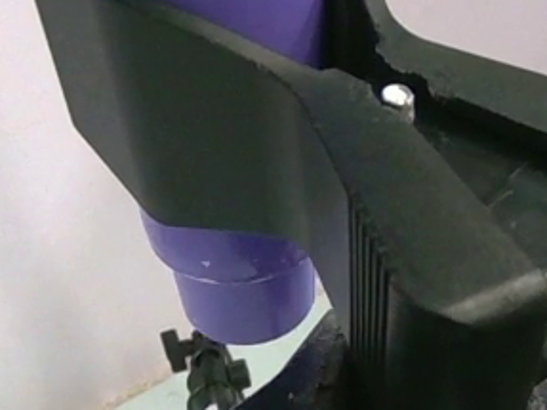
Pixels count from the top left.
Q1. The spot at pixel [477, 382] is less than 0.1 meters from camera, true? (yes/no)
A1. Yes

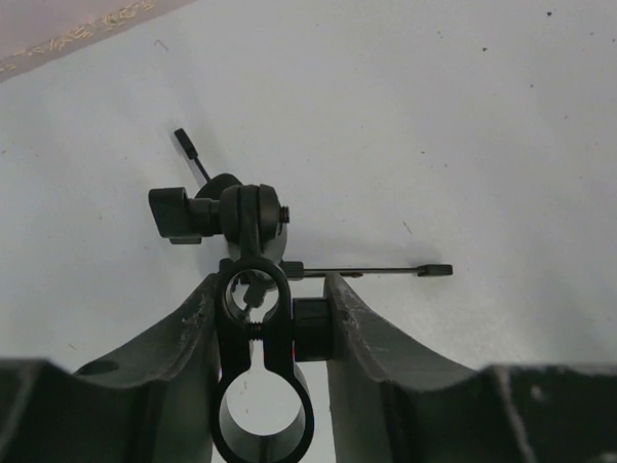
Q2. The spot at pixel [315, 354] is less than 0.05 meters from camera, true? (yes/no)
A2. No

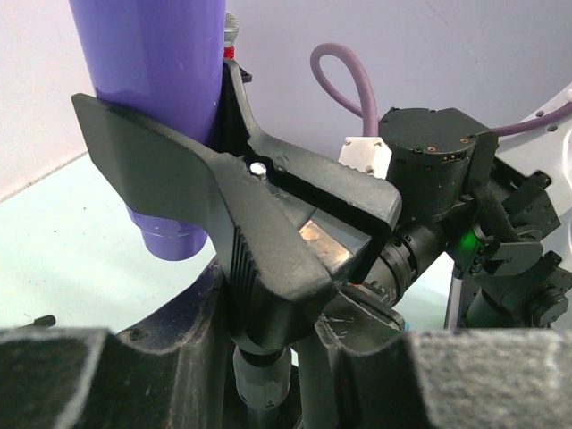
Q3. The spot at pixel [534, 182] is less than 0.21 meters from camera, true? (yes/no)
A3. No

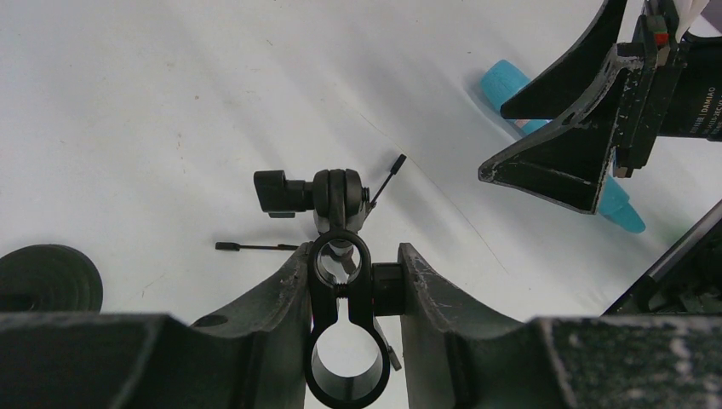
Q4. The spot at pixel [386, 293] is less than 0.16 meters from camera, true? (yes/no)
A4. Yes

